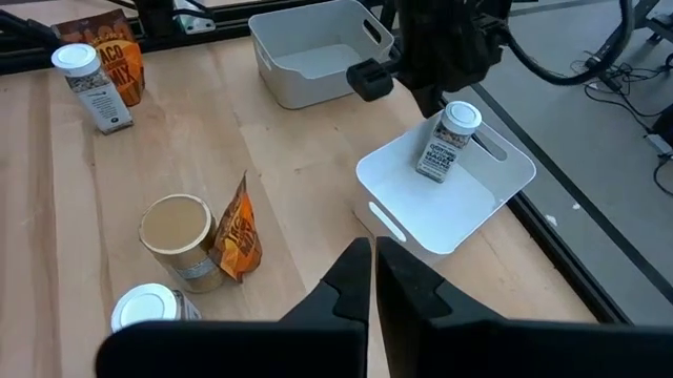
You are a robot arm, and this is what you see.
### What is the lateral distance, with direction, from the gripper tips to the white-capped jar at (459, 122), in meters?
Right by 0.127 m

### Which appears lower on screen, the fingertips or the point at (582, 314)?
The point at (582, 314)

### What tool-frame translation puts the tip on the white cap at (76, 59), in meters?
Left by 0.308 m; up by 0.062 m; forward by 0.314 m

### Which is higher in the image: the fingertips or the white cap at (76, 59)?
The white cap at (76, 59)

